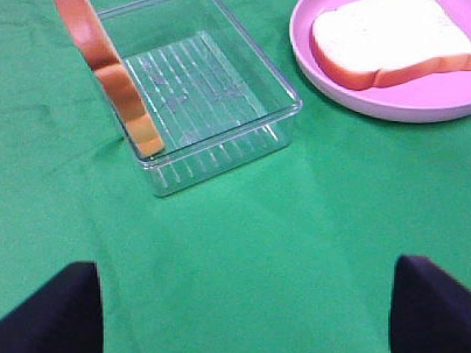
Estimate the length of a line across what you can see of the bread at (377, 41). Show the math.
Physical span ≈ 13.4 cm
Edges: (314, 54), (457, 25)
Span in pixels = sqrt((457 - 314)^2 + (54 - 25)^2) = 146 px
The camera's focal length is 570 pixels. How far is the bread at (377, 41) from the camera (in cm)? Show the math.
Distance = focal length * physical span / span in pixels = 570 * 13.4 / 146 = 52.3 cm
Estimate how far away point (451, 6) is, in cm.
56.7
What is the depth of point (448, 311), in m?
0.093
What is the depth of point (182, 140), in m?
0.477
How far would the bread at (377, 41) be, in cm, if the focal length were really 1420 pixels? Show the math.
Distance = focal length * physical span / span in pixels = 1420 * 13.4 / 146 = 130.3 cm
